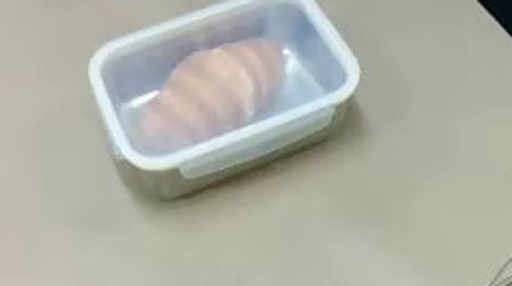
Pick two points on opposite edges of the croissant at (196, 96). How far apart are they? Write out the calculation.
Actual size: about 12.5 cm
Edge pixels: (143, 115), (283, 68)
Size in the image = sqrt((283 - 143)^2 + (115 - 68)^2) = 148 px
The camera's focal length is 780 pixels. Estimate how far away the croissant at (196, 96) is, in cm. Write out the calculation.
Depth = focal length * actual size / size in the image = 780 * 12.5 / 148 = 65.9 cm
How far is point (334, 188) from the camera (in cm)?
59.4
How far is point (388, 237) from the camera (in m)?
0.569
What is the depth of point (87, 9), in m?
0.705
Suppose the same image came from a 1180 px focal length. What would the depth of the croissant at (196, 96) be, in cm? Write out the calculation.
Depth = focal length * actual size / size in the image = 1180 * 12.5 / 148 = 99.7 cm
